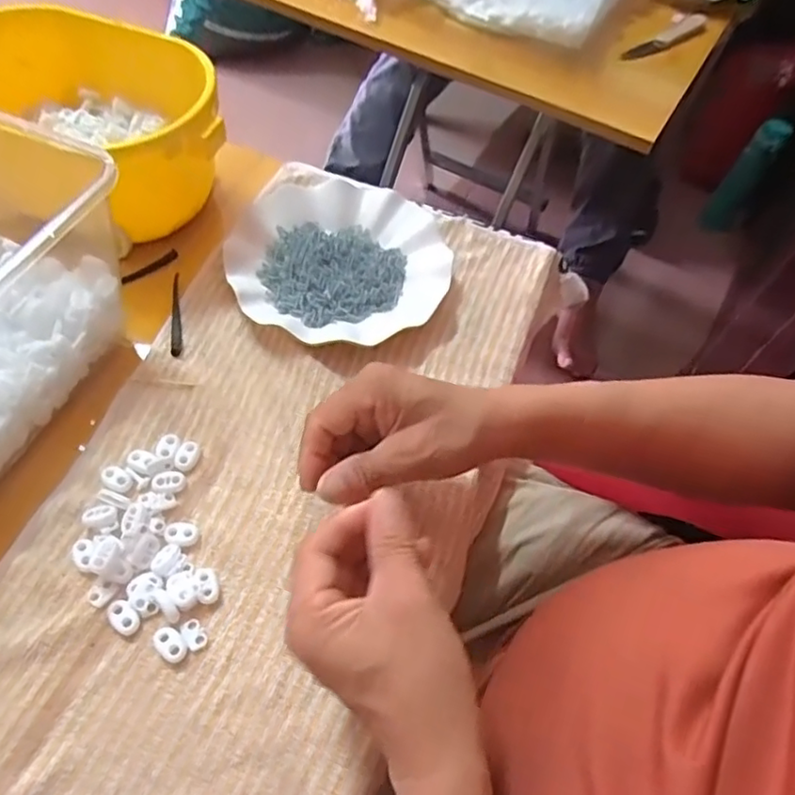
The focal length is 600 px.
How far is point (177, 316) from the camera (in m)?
0.478
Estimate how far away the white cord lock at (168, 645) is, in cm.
35.5
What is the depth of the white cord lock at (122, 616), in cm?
36.1
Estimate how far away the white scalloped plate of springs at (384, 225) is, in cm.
51.2
